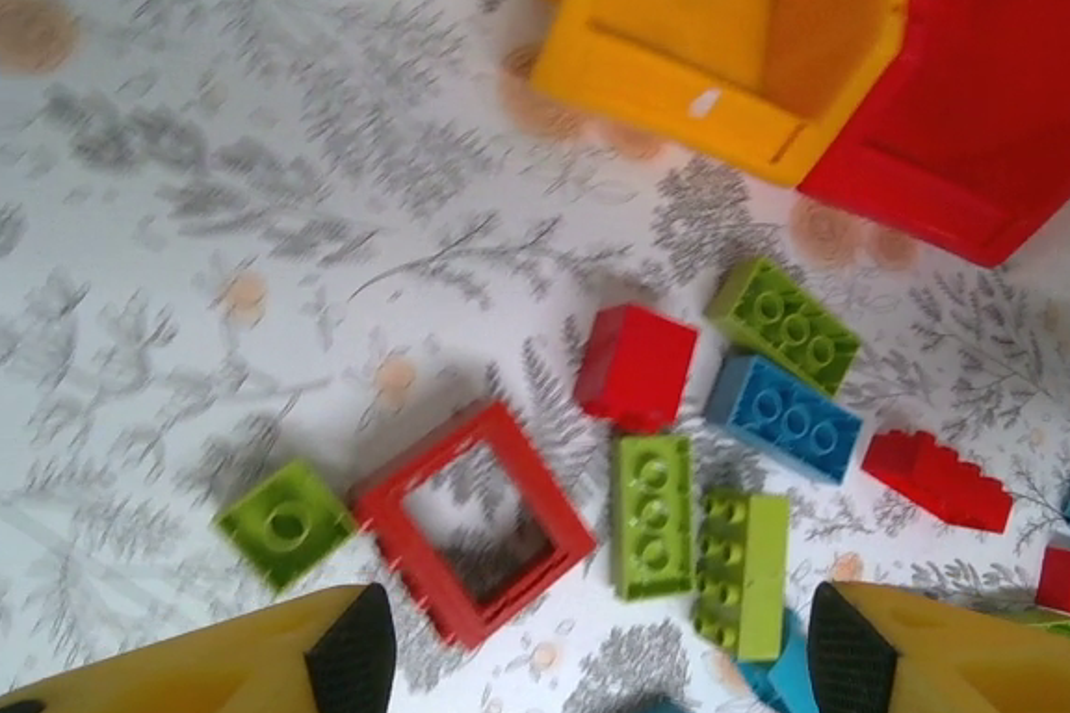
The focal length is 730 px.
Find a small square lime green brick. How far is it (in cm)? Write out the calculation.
Pixel: (290, 522)
Edges: (257, 487), (318, 559)
Size in the image = sqrt((318 - 257)^2 + (559 - 487)^2) = 94 px
True size: about 3.0 cm
Depth = focal length * true size / size in the image = 730 * 3.0 / 94 = 23.3 cm
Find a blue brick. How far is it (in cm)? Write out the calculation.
Pixel: (760, 405)
Edges: (716, 381), (852, 451)
Size in the image = sqrt((852 - 716)^2 + (451 - 381)^2) = 153 px
True size: about 6.9 cm
Depth = focal length * true size / size in the image = 730 * 6.9 / 153 = 32.9 cm
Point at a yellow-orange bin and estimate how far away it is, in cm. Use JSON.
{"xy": [732, 30], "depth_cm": 32.6}
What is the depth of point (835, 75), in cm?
28.7
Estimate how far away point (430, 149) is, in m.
0.27
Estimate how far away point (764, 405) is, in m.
0.30
